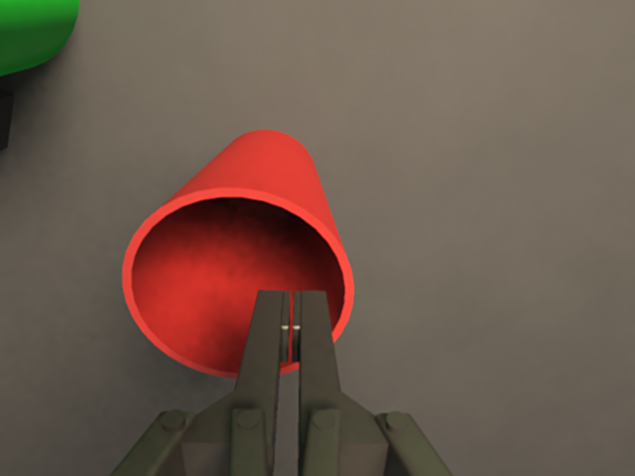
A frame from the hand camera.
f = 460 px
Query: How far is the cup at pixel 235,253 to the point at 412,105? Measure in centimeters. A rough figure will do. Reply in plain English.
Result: The Euclidean distance from the cup at pixel 235,253 to the point at 412,105 measures 12 cm.
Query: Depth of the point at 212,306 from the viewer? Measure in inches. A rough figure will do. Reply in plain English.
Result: The point at 212,306 sits 8 in from the camera.
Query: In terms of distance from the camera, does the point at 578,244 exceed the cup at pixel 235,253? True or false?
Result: true
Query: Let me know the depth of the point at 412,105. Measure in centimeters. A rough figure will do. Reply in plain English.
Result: The estimated depth of the point at 412,105 from the camera is 25 cm.
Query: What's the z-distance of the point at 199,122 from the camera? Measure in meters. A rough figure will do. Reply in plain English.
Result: The estimated depth of the point at 199,122 from the camera is 0.25 m.
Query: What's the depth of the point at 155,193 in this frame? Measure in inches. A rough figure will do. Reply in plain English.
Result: The point at 155,193 has a depth from the camera of 11 in.
